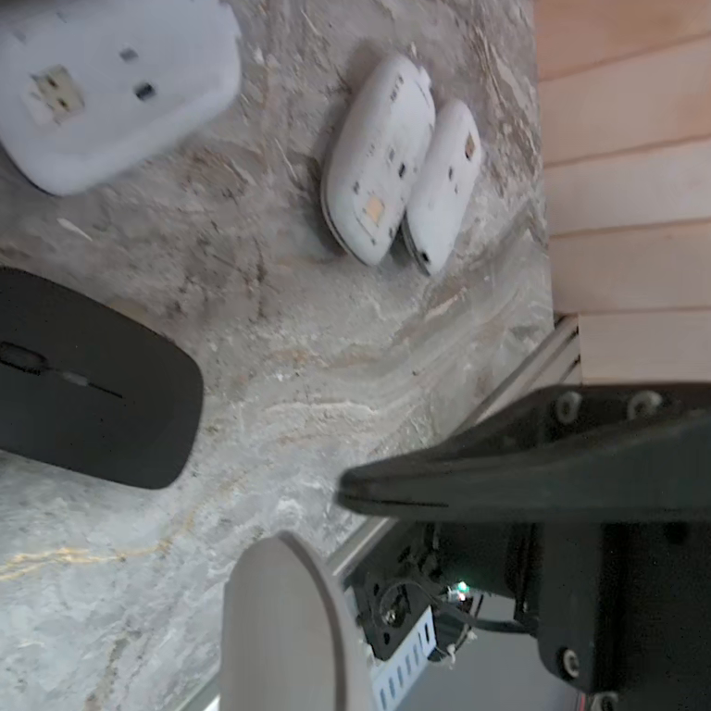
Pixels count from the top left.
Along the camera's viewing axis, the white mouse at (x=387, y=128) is 33.3 centimetres out.
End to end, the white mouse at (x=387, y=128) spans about 11.0 centimetres.
